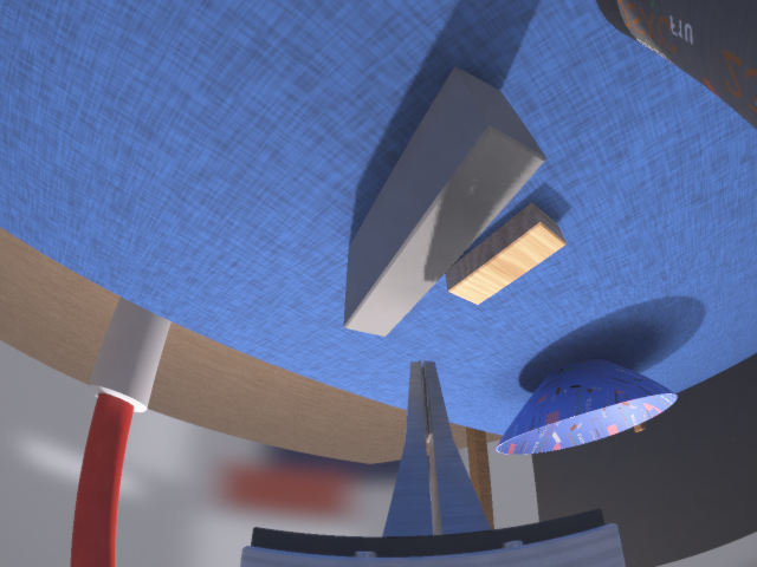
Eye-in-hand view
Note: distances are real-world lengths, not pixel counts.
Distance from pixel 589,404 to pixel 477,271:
16 cm
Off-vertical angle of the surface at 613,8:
1°
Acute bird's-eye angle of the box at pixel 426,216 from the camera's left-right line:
66°
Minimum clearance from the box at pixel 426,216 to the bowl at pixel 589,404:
18 cm
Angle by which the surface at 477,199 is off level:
0°
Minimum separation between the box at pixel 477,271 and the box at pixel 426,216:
3 cm
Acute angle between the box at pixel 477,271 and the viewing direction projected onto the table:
34°
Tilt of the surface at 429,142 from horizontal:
90°
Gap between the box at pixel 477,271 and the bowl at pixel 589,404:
13 cm
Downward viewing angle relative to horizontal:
37°
